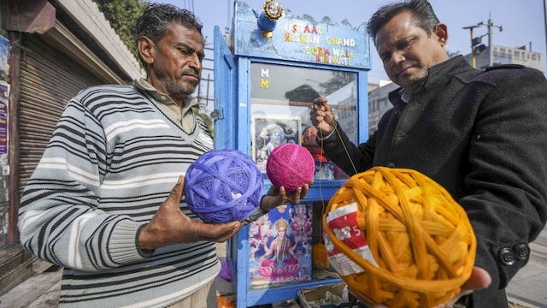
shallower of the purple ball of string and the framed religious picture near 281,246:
The purple ball of string
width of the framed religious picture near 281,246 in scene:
28.7 centimetres
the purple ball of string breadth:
15.6 centimetres
